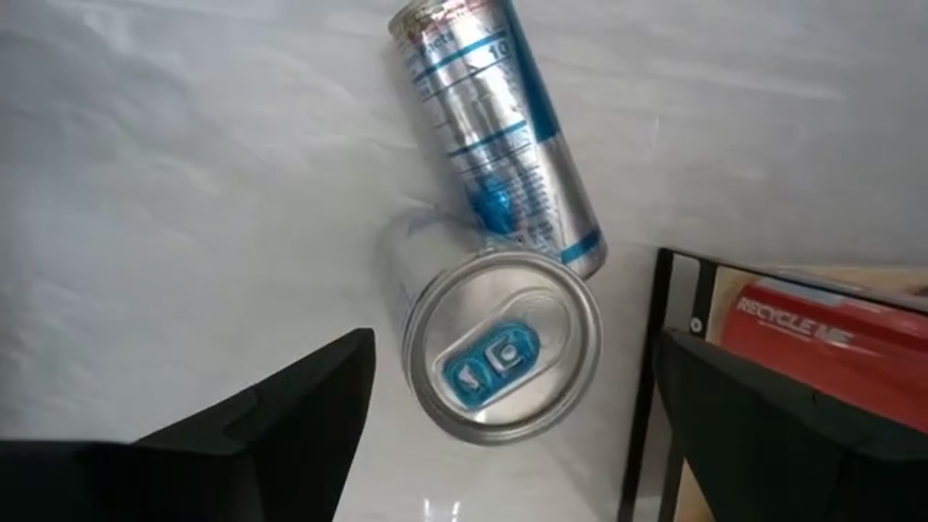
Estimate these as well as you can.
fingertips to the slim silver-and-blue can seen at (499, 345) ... 14 millimeters
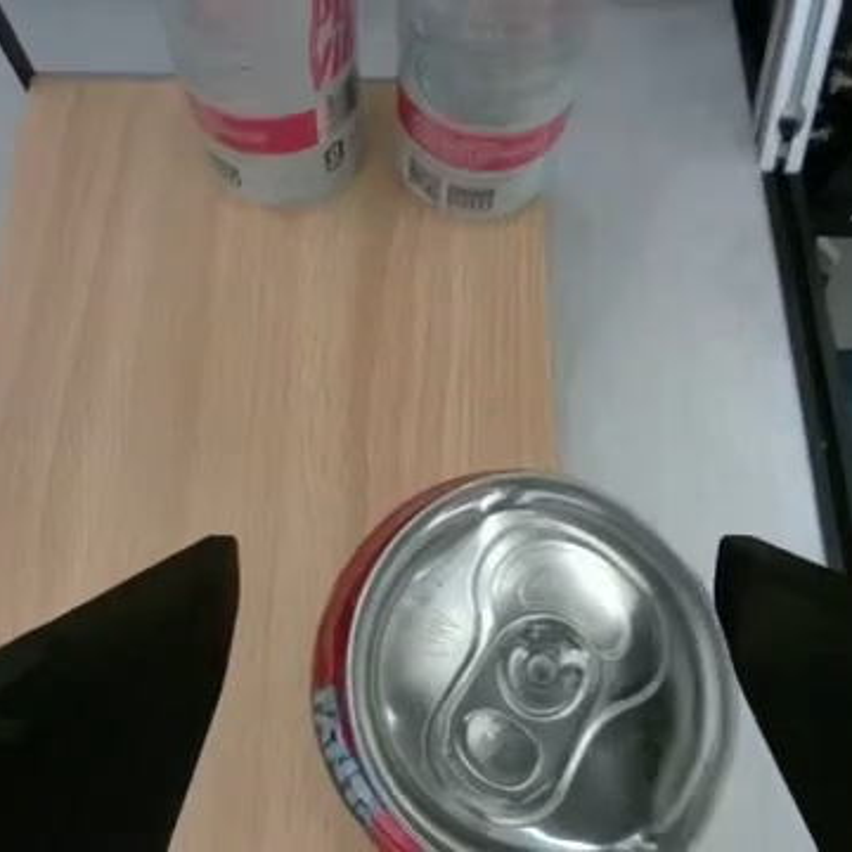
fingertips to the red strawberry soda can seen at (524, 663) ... 16 millimeters
